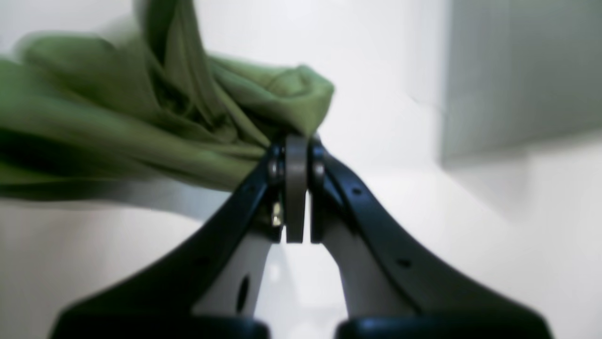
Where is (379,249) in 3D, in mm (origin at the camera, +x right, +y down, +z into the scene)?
(18, 19, 60)

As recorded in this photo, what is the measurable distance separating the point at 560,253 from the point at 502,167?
0.170 meters

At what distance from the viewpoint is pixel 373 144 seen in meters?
0.374

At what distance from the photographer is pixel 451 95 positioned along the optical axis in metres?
0.373

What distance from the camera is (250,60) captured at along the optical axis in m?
0.360

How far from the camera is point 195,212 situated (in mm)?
316

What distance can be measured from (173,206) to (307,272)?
0.187 metres

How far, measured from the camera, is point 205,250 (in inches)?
2.38

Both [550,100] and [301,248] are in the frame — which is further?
[301,248]

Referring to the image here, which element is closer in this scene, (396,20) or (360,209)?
(360,209)

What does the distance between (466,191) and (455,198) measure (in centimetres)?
2.2

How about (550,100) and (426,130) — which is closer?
(550,100)

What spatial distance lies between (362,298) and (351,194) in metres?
0.029

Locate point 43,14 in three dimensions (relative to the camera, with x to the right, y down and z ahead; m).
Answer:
(-0.325, -0.195, 0.317)

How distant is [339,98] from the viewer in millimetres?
375

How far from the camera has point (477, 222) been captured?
388 millimetres

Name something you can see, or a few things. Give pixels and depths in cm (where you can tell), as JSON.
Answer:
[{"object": "t-shirt", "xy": [141, 117]}, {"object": "grey panel", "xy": [518, 71], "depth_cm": 28.1}]

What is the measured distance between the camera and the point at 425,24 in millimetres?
427
